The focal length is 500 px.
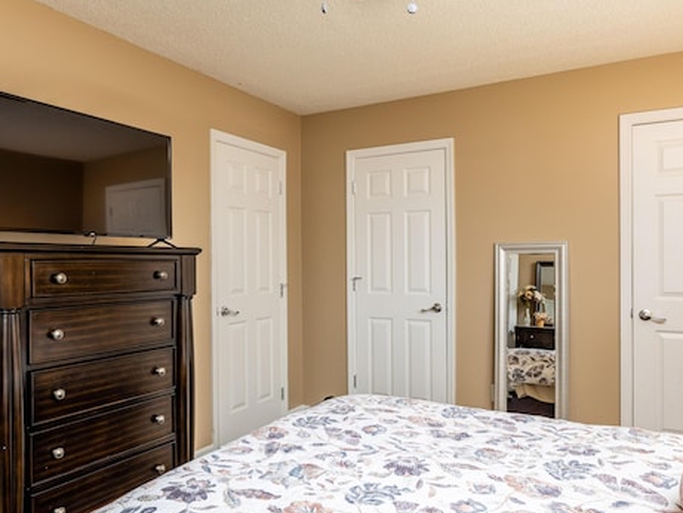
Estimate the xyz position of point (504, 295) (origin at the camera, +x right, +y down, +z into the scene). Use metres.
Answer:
(1.13, 0.28, 3.50)

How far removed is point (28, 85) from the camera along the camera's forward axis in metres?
2.36

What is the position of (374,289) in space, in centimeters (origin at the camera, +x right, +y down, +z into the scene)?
(26, 27, 400)

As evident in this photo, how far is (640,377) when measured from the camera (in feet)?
10.3

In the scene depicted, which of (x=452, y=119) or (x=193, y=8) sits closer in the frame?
(x=193, y=8)

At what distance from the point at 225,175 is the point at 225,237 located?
44cm

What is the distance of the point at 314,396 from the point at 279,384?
0.39m

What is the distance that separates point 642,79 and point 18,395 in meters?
3.67

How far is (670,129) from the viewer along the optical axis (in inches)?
121

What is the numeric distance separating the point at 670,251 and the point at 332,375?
2535 millimetres

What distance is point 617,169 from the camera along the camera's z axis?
10.5ft

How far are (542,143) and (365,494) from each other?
285 centimetres

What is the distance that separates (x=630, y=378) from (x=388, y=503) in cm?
254

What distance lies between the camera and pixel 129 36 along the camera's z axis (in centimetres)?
279

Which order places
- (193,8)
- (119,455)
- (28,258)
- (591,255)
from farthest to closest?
(591,255) > (193,8) > (119,455) > (28,258)

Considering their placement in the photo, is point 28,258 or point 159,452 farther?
point 159,452

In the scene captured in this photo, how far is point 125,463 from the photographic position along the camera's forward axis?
2130mm

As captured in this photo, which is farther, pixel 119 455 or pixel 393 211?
pixel 393 211

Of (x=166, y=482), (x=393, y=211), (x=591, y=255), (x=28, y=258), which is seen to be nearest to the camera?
(x=166, y=482)

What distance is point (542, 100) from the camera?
3434 mm

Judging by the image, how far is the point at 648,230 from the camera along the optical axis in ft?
10.3

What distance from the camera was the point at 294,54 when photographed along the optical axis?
9.97 ft

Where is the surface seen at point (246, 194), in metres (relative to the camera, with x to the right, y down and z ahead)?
(-0.70, -0.45, 3.70)
